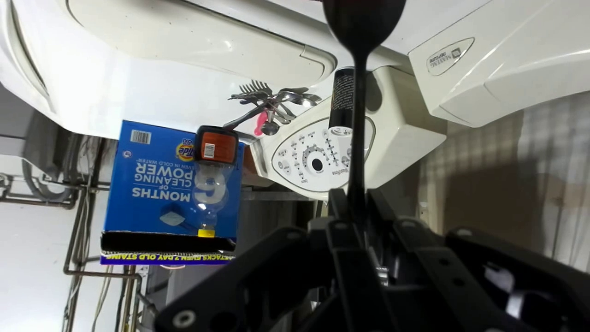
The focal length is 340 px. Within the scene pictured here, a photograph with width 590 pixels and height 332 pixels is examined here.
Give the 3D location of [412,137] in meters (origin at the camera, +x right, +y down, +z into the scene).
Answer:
(0.167, -0.045, 0.492)

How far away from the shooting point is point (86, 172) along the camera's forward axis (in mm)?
2046

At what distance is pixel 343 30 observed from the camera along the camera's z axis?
170mm

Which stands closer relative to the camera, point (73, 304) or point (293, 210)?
point (293, 210)

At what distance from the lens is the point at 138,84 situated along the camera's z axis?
1.886 feet

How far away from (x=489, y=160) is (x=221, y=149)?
0.584m

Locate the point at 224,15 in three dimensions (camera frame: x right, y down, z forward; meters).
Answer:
(-0.083, -0.173, 0.384)

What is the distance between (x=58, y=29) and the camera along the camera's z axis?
431 millimetres

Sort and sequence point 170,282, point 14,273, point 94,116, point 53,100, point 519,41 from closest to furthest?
point 519,41, point 53,100, point 94,116, point 170,282, point 14,273

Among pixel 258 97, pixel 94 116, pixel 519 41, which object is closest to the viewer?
pixel 519 41

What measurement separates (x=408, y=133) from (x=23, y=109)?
5.442ft

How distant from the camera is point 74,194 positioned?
6.661ft

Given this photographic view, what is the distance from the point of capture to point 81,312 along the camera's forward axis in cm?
189.3

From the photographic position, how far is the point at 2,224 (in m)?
1.895

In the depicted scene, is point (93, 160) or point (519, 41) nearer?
point (519, 41)

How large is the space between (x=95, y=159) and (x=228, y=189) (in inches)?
64.63

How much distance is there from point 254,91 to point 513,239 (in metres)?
0.579

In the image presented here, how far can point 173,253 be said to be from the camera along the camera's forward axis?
2.465 feet

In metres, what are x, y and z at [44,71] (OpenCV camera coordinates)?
(-0.416, -0.160, 0.557)

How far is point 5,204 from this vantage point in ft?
6.286

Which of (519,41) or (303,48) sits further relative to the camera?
(303,48)

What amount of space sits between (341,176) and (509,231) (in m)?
0.366

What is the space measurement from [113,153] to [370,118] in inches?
81.22
